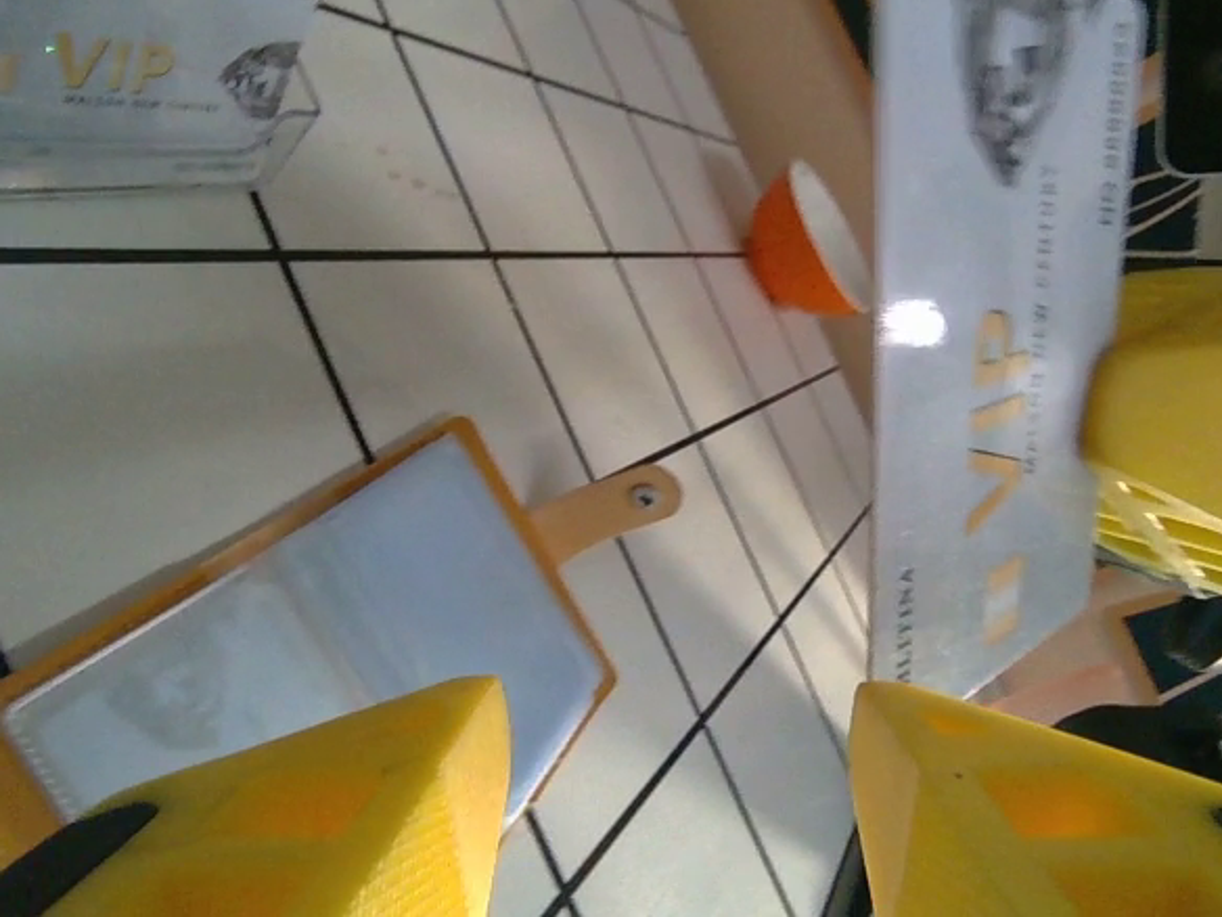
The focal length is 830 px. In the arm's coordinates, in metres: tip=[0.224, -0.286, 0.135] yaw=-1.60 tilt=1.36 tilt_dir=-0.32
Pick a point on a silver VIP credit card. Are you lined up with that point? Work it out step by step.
Silver VIP credit card: pixel (984, 331)
Where the gripper would land, going straight down: (110, 886)
Offset right in the image: about -0.003 m
Offset up in the image: about 0.034 m
Image right, in the arm's axes = (cos(yaw), sin(yaw)) = (cos(-1.60), sin(-1.60)) = (-0.029, -1.000)
Image up, in the arm's axes = (-sin(yaw), cos(yaw)) = (1.000, -0.029)
Move = offset right * image right + offset up * image up = -0.003 * (-0.029, -1.000) + 0.034 * (1.000, -0.029) = (0.034, 0.002) m
Goal = tip + move = (0.224, -0.286) + (0.034, 0.002) = (0.258, -0.284) m
Length of the move = sqrt(0.034^2 + 0.002^2) = 0.034 m
Lined up (within 0.02 m)? 0.034 >= 0.02, so no
